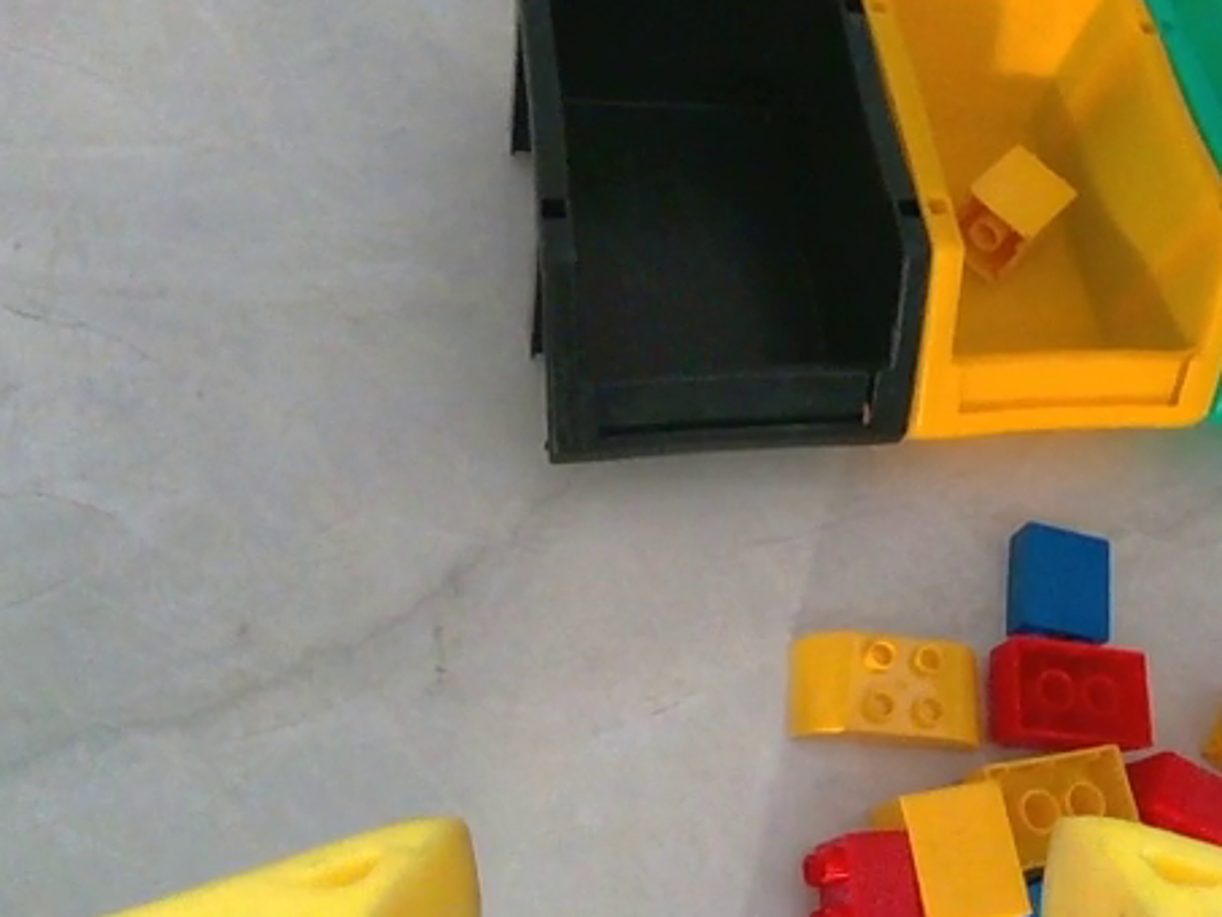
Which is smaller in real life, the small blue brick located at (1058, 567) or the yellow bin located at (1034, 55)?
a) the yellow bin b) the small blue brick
b
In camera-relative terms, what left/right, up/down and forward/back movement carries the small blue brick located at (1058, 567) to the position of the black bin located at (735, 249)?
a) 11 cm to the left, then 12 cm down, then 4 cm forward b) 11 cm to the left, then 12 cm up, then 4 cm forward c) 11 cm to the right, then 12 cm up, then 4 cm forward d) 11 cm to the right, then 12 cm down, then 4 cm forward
b
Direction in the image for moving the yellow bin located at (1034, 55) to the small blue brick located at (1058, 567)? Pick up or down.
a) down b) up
a
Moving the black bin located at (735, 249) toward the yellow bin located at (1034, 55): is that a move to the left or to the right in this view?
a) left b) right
b
